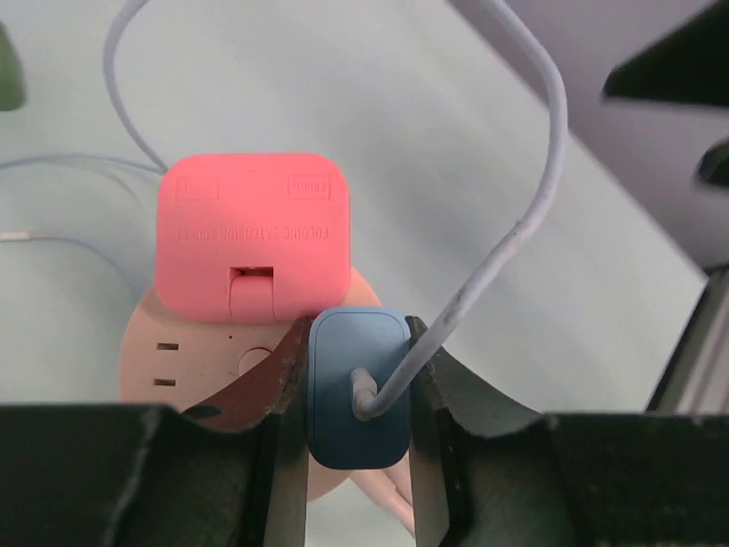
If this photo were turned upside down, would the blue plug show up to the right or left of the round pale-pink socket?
Left
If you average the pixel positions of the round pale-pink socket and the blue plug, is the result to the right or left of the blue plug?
Left
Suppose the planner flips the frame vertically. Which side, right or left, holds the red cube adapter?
Left
